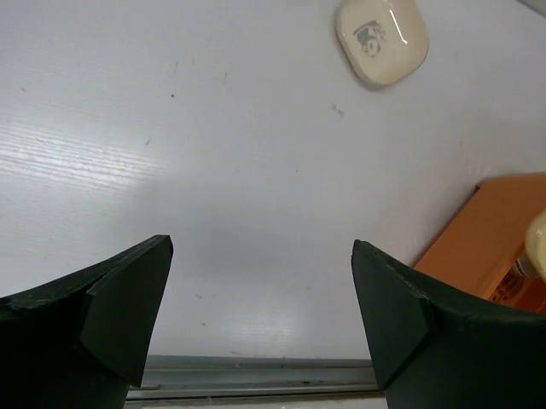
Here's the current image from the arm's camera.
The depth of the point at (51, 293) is 82 millimetres.
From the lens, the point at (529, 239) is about 436 millimetres away.
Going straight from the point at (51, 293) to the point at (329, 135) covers 465 millimetres.
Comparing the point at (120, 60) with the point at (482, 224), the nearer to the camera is the point at (120, 60).
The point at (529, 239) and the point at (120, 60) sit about 567 millimetres from each other.
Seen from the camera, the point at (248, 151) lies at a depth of 463 millimetres.
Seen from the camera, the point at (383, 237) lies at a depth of 553 millimetres.
